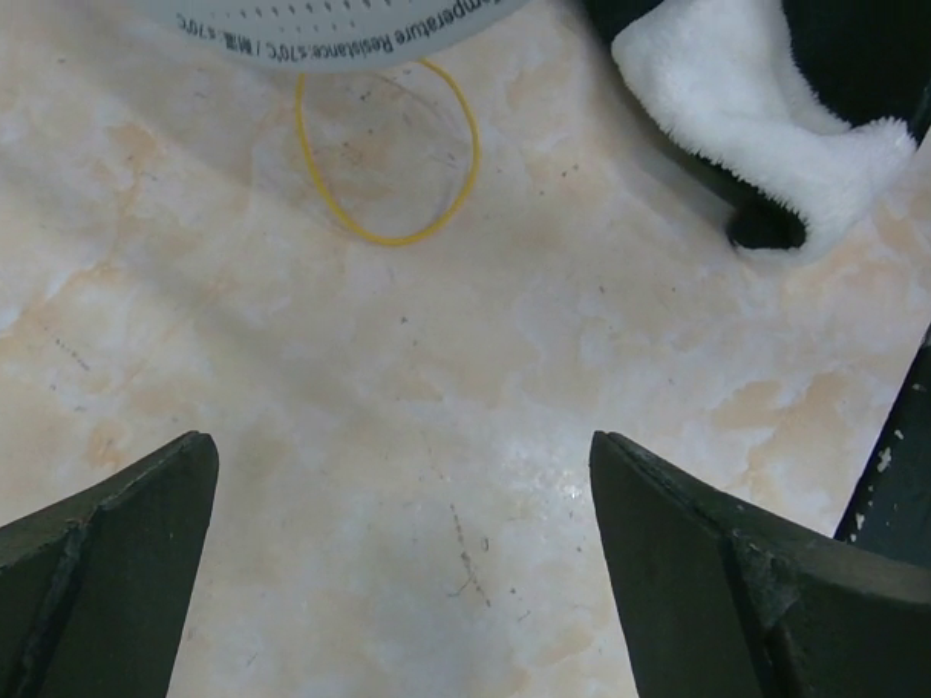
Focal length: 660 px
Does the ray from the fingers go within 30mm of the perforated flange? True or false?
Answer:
False
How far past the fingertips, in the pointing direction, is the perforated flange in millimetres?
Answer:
55mm
